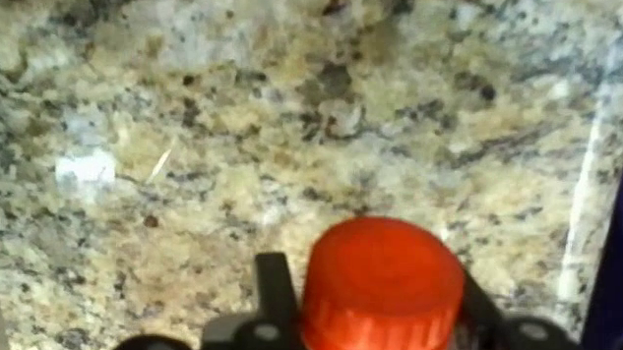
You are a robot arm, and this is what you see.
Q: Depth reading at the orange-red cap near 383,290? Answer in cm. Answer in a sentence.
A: The orange-red cap near 383,290 has a depth from the camera of 13.9 centimetres.
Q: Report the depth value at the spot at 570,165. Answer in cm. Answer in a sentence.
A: The depth of the spot at 570,165 is 20.7 centimetres.
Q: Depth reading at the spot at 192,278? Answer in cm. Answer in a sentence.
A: The estimated depth of the spot at 192,278 from the camera is 23.2 centimetres.
